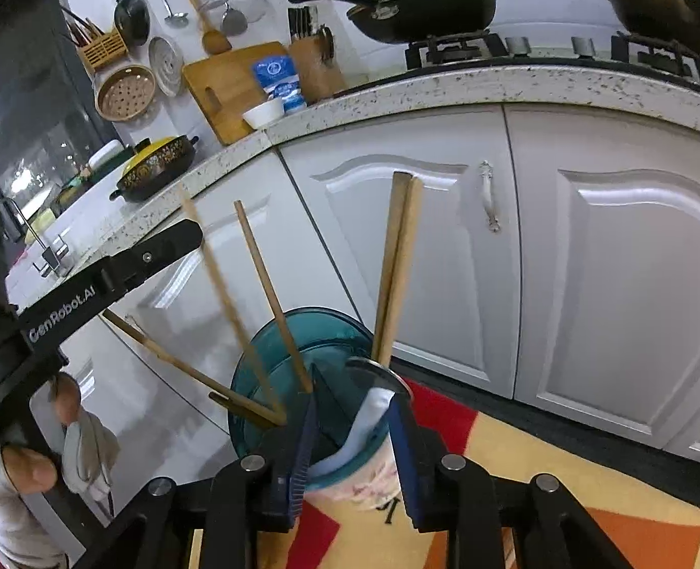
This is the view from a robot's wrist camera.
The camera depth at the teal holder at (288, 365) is two hundred thirty-six millimetres.
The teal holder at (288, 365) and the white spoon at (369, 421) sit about ninety-nine millimetres from each other.
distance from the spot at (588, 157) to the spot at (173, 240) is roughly four hundred seven millimetres
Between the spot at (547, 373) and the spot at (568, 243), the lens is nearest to the spot at (568, 243).
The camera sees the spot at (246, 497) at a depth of sixty-one millimetres.
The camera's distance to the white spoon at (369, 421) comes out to one hundred fifty-seven millimetres.
